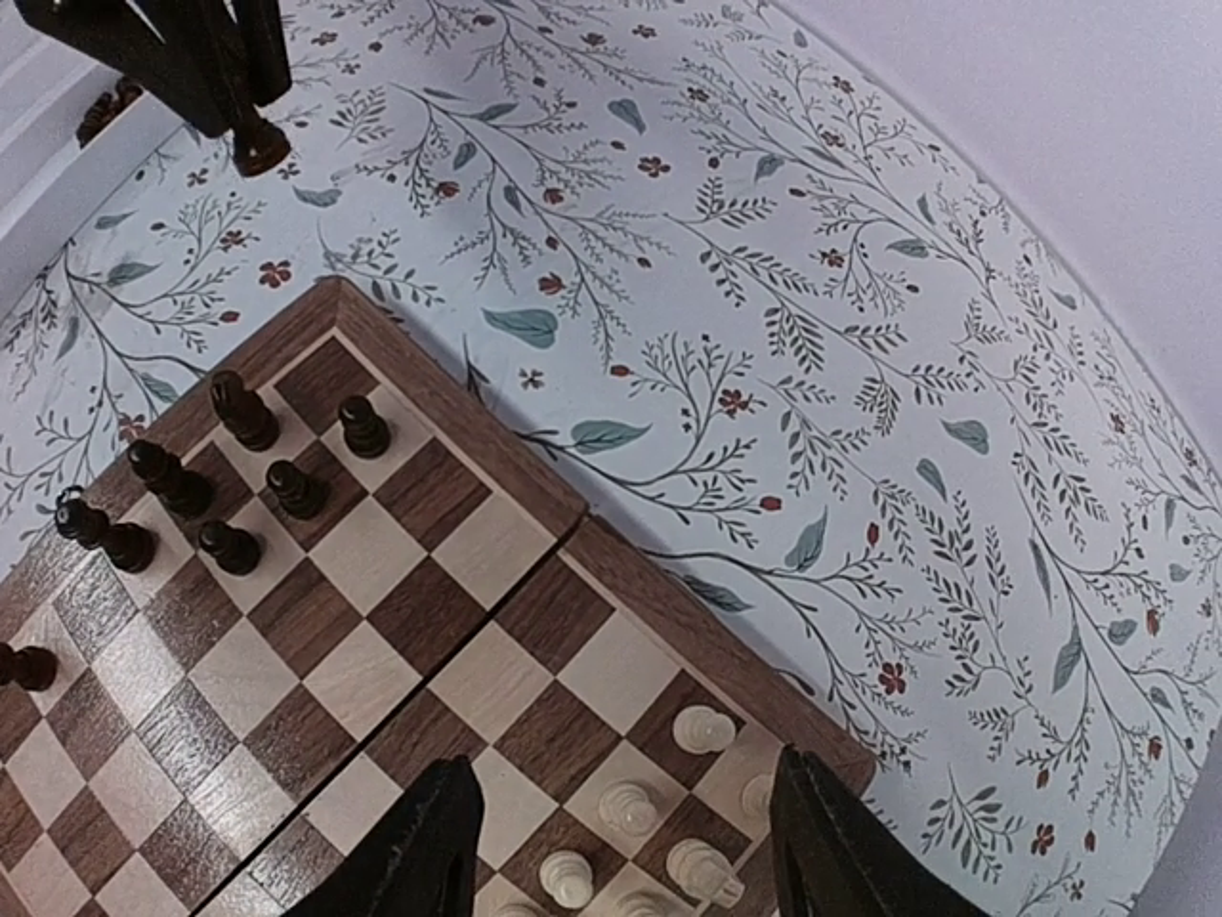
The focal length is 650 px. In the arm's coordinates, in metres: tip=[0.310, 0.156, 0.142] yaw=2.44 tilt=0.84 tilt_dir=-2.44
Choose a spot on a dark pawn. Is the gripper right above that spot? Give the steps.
Dark pawn: pixel (367, 434)
Spot straight below the gripper: (560, 746)
Gap right in the picture ~ -0.068 m
Gap up in the picture ~ 0.099 m
Picture right, in the arm's axes = (cos(yaw), sin(yaw)) = (cos(2.44), sin(2.44)) = (-0.764, 0.645)
Picture up, in the arm's axes = (-sin(yaw), cos(yaw)) = (-0.645, -0.764)
Move = gap right * picture right + gap up * picture up = -0.068 * (-0.764, 0.645) + 0.099 * (-0.645, -0.764) = (-0.012, -0.119) m
New position = tip + move = (0.310, 0.156) + (-0.012, -0.119) = (0.298, 0.037) m
Length of the move = sqrt((-0.012)**2 + (-0.119)**2) = 0.120 m
Lined up (within 0.02 m)? 0.120 >= 0.02, so no
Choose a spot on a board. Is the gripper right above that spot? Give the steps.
Board: pixel (231, 725)
Spot straight below the gripper: (560, 746)
Gap right in the picture ~ -0.110 m
Gap up in the picture ~ 0.000 m
Picture right, in the arm's axes = (cos(yaw), sin(yaw)) = (cos(2.44), sin(2.44)) = (-0.764, 0.645)
Picture up, in the arm's axes = (-sin(yaw), cos(yaw)) = (-0.645, -0.764)
Move = gap right * picture right + gap up * picture up = -0.110 * (-0.764, 0.645) + 0.000 * (-0.645, -0.764) = (0.084, -0.071) m
New position = tip + move = (0.310, 0.156) + (0.084, -0.071) = (0.394, 0.085) m
Length of the move = sqrt(0.084**2 + (-0.071)**2) = 0.110 m
Lined up (within 0.02 m)? 0.110 >= 0.02, so no
